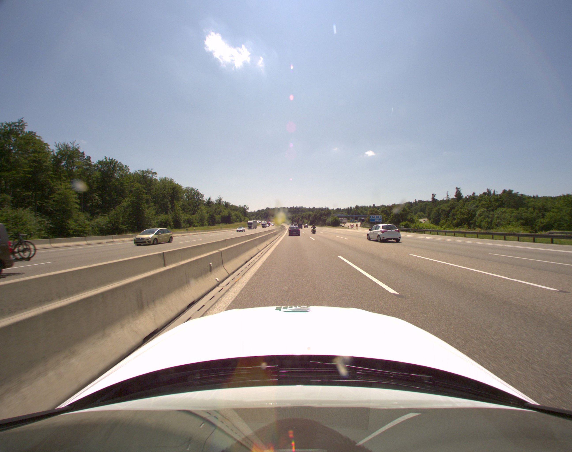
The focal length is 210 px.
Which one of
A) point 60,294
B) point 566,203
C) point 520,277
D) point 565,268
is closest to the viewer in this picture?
point 60,294

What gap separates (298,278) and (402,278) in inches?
113

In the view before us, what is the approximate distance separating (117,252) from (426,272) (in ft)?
58.8

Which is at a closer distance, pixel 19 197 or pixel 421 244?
pixel 421 244

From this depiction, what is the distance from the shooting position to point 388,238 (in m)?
16.0

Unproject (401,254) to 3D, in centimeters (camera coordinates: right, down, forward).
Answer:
(549, 143, 1055)

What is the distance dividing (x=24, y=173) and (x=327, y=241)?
8418 cm

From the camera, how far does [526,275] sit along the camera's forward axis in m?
5.93

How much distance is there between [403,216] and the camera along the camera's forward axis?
202 ft

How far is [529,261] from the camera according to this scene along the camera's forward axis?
25.8 feet

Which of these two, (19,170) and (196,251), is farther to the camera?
(19,170)

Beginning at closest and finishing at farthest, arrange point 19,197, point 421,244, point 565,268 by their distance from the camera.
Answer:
1. point 565,268
2. point 421,244
3. point 19,197

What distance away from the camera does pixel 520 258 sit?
8675 millimetres

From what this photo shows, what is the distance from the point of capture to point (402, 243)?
53.2 ft

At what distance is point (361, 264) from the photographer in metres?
8.05

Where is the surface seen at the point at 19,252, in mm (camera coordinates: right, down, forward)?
(-9669, 968, 7659)

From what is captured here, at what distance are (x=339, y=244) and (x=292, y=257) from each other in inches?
288

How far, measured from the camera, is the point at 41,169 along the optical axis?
59.9m

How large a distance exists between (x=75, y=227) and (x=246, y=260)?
61.5 metres

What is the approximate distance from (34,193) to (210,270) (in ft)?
281

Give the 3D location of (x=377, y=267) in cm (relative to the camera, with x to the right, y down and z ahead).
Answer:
(309, 147, 752)

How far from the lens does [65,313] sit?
6.85 ft

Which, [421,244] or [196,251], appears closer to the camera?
[196,251]
